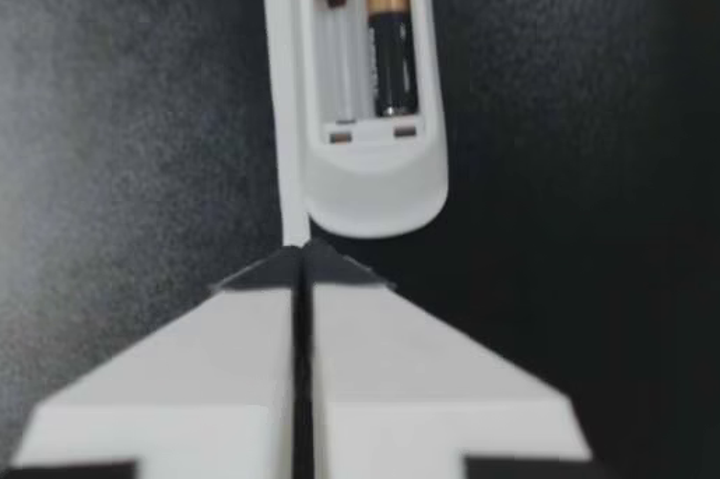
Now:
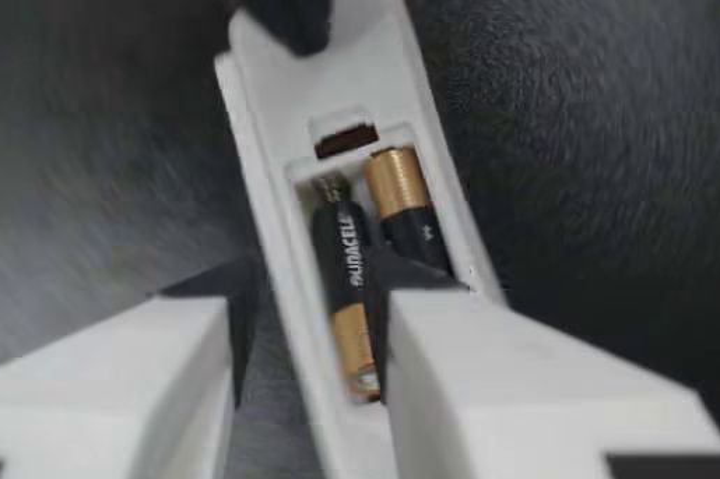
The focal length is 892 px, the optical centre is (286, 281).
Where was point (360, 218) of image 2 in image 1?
[353, 7]
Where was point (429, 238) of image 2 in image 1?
[402, 36]
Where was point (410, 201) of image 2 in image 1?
[394, 6]
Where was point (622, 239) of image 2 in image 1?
[531, 71]
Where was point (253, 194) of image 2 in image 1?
out of view
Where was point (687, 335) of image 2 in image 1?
[555, 149]
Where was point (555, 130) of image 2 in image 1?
out of view
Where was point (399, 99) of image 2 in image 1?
out of view
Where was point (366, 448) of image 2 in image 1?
[323, 179]
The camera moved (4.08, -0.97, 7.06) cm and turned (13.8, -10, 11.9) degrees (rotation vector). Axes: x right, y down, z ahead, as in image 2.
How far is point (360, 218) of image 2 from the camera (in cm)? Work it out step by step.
Same point in image 1: (353, 7)
Lens distortion: small
Without the rotation = (353, 7) rotated by (-13.8, 10, -11.9) degrees = (471, 202)
Shift in x = 471 - 360 = 111 px
Pixels from centre = 471 - 286 = 185 px
Depth = (focal length * move right - pixels from centre * move ahead) / shift = (892 * 4.08 - 185 * 7.06) / 111 = (3639.36 - 1306.1) / 111 = 2333.26 / 111 = 21.0 cm
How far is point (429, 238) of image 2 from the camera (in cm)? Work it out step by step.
Same point in image 1: (402, 36)
Lens distortion: small
Without the rotation = (402, 36) rotated by (-13.8, 10, -11.9) degrees = (526, 217)
Shift in x = 526 - 429 = 97 px
Pixels from centre = 526 - 286 = 240 px
Depth = (focal length * move right - pixels from centre * move ahead) / shift = (892 * 4.08 - 240 * 7.06) / 97 = (3639.36 - 1694.4) / 97 = 1944.96 / 97 = 20.1 cm
